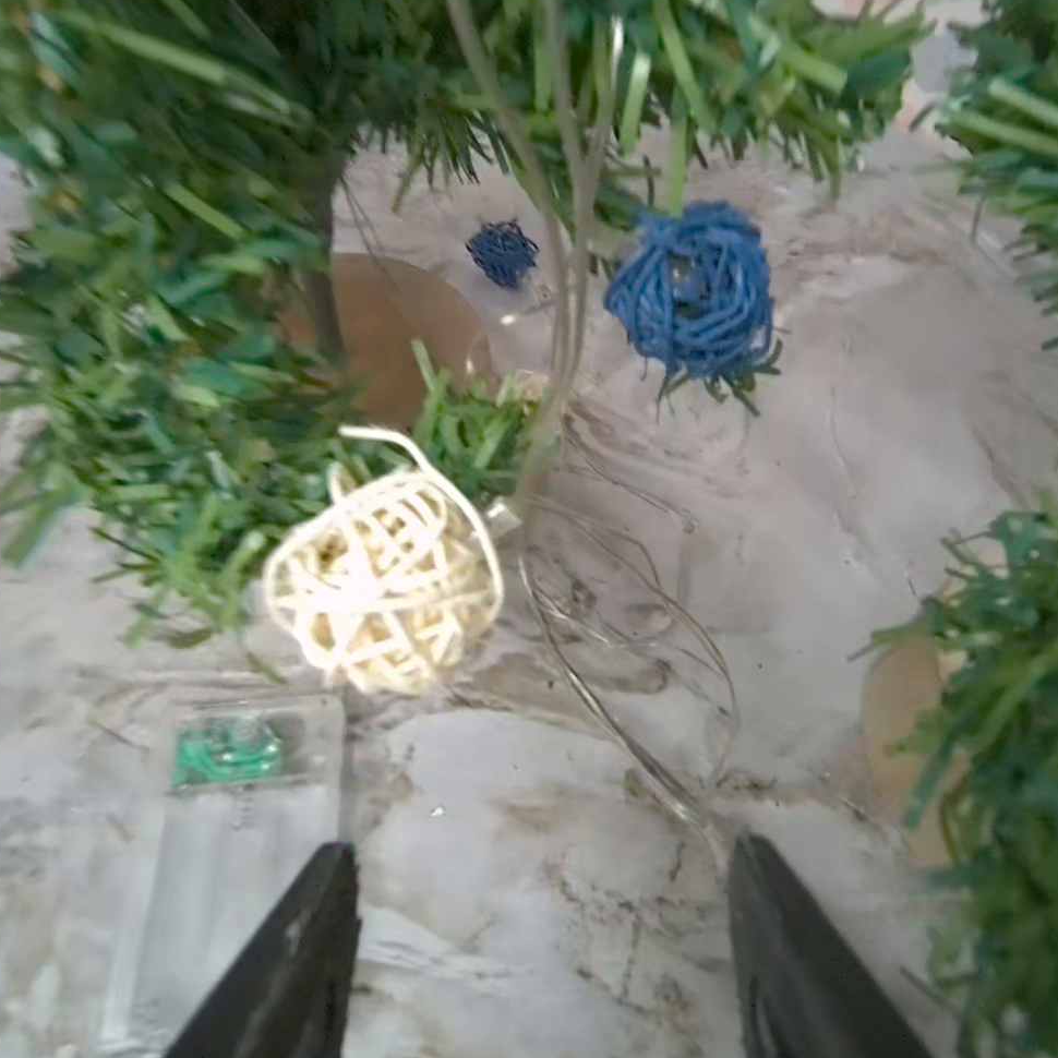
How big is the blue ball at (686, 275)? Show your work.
Physical span ≈ 2.9 cm
Opposite edges: (680, 211), (696, 382)
Span in the image = √((696 − 680)² + (382 − 211)²) = 172 px
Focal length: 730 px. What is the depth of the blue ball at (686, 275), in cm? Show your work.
Distance from the camera = focal length × physical span / span in the image = 730 × 2.9 / 172 = 12.3 cm
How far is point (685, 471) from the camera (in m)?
0.292
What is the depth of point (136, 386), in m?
0.115
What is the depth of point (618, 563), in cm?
26.6
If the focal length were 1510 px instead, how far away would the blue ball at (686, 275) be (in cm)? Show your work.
Distance from the camera = focal length × physical span / span in the image = 1510 × 2.9 / 172 = 25.5 cm
